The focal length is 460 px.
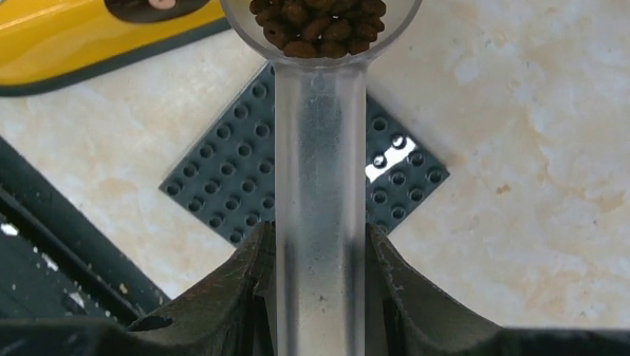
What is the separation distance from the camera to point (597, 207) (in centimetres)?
29.6

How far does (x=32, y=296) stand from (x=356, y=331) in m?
0.281

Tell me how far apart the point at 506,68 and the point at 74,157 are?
269 mm

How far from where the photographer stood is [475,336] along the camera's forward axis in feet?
0.209

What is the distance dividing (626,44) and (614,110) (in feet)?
0.130

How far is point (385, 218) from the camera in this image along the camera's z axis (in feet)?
0.946

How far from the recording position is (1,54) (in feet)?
0.777

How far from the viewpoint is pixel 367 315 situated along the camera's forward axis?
11.8 cm

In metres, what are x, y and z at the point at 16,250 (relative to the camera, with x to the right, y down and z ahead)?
(-0.196, 0.048, 0.307)

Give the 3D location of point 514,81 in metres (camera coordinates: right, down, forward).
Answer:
(0.120, -0.058, 0.268)

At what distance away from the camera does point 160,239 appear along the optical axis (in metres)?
0.306

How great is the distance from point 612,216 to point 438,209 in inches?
4.71

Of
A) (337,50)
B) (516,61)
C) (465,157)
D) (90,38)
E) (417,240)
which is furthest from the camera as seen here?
(417,240)

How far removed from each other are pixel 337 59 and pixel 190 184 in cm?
19.1

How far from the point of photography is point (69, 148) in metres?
0.285

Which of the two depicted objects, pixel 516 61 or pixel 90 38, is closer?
pixel 90 38

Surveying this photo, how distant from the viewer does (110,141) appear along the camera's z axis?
28.3 centimetres

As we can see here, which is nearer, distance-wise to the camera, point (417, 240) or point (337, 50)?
point (337, 50)

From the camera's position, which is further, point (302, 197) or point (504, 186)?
point (504, 186)

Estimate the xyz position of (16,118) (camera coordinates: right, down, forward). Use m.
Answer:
(-0.179, -0.036, 0.278)

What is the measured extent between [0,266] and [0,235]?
0.076 ft

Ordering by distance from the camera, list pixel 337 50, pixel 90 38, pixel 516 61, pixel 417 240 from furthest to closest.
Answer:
pixel 417 240, pixel 516 61, pixel 90 38, pixel 337 50

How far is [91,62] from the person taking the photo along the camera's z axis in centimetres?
26.1
